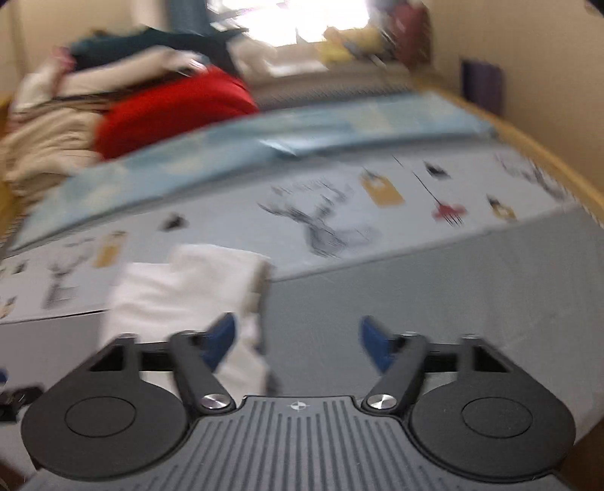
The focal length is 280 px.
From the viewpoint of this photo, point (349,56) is 118.6 centimeters away.
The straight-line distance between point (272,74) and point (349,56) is 41.3 centimeters.
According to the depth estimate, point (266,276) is 42.9 centimeters from the camera.
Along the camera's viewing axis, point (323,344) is 33.5 centimeters out.
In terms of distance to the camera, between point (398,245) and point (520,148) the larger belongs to point (520,148).
